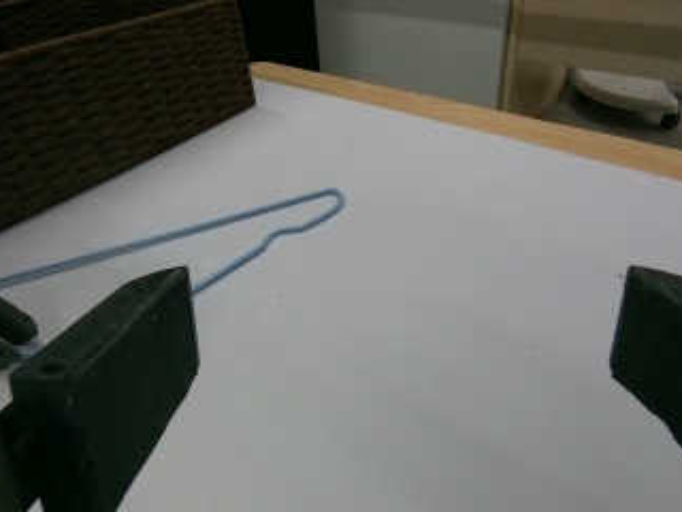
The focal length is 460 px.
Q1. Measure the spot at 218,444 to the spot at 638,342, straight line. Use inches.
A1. Approx. 8.0 in.

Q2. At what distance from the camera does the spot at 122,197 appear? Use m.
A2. Approx. 0.425 m.

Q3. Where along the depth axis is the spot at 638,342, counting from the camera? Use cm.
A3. Approx. 8.5 cm.

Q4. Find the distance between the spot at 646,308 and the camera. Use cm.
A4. Approx. 8.2 cm.

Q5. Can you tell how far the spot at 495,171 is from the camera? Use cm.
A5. Approx. 39.3 cm.

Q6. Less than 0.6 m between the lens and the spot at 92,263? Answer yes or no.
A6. Yes.

